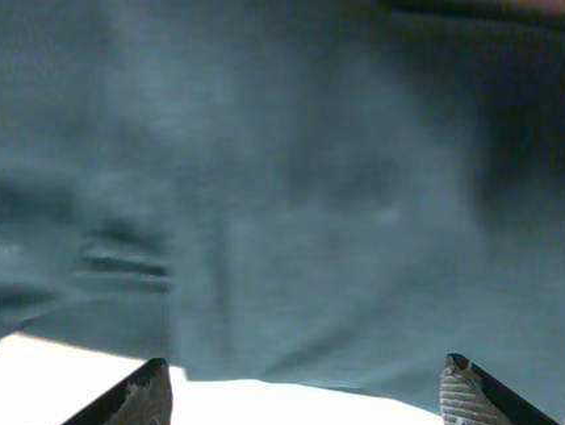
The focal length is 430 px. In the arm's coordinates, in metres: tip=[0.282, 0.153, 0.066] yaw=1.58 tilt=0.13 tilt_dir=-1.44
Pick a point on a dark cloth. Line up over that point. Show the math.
Dark cloth: pixel (312, 192)
Going straight down, the gripper lands at: (330, 237)
Error right in the image ≈ -0.008 m
Error up in the image ≈ 0.019 m
Image right, in the arm's axes = (cos(yaw), sin(yaw)) = (cos(1.58), sin(1.58)) = (-0.009, 1.000)
Image up, in the arm's axes = (-sin(yaw), cos(yaw)) = (-1.000, -0.009)
Move = error right × image right + error up × image up = -0.008 × (-0.009, 1.000) + 0.019 × (-1.000, -0.009) = (-0.019, -0.008) m
Target = tip + move = (0.282, 0.153) + (-0.019, -0.008) = (0.263, 0.145) m
Length of the move = √((-0.019)² + (-0.008)²) = 0.021 m
Lined up to begin with (within 0.02 m)? 0.021 ≥ 0.02, so no
